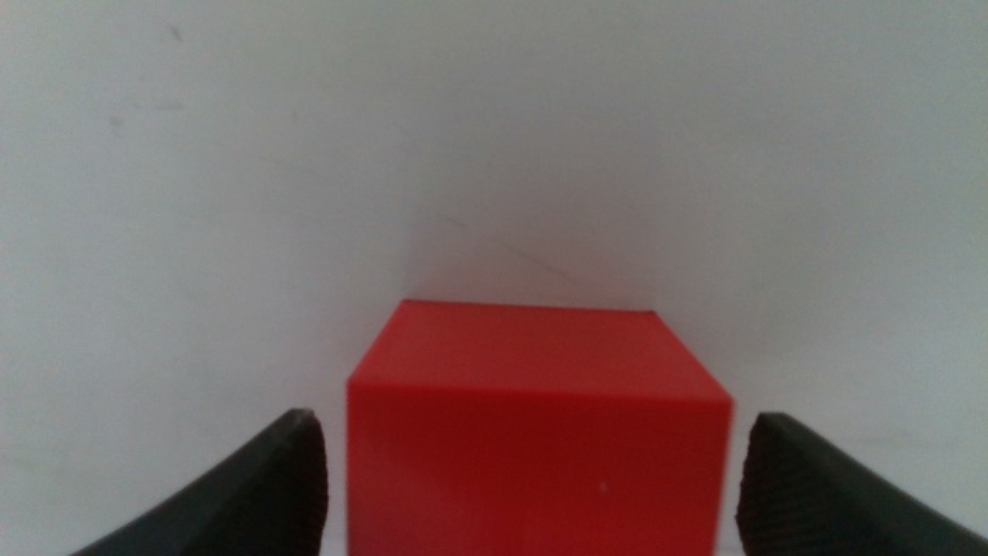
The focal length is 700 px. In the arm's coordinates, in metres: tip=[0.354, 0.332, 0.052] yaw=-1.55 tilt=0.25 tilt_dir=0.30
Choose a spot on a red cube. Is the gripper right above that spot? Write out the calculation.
Red cube: at (537, 423)
Going straight down, the gripper lands at: (533, 462)
Offset right in the image: about 0.001 m
Offset up in the image: about 0.012 m
Image right, in the arm's axes = (cos(yaw), sin(yaw)) = (cos(-1.55), sin(-1.55)) = (0.021, -1.000)
Image up, in the arm's axes = (-sin(yaw), cos(yaw)) = (1.000, 0.021)
Move = offset right * image right + offset up * image up = 0.001 * (0.021, -1.000) + 0.012 * (1.000, 0.021) = (0.012, -0.001) m
New position = tip + move = (0.354, 0.332) + (0.012, -0.001) = (0.366, 0.331) m
Distance to move = sqrt(0.012^2 + (-0.001)^2) = 0.012 m
Lined up (within 0.02 m)? 0.012 < 0.02, so yes
